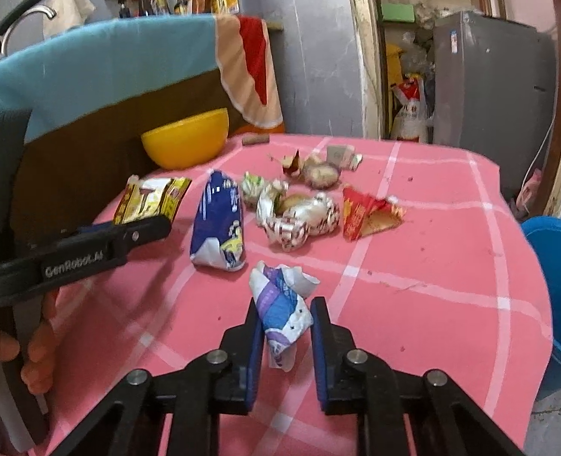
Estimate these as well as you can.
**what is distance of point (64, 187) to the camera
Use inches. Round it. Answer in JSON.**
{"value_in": 9}

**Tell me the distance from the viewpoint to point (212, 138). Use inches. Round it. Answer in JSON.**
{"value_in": 13}

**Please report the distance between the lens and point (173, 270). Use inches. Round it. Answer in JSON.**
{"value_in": 7}

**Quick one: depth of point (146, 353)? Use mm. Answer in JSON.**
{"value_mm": 140}

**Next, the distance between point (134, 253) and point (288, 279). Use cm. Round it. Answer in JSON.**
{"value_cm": 17}

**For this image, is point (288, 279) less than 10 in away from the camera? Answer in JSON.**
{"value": true}

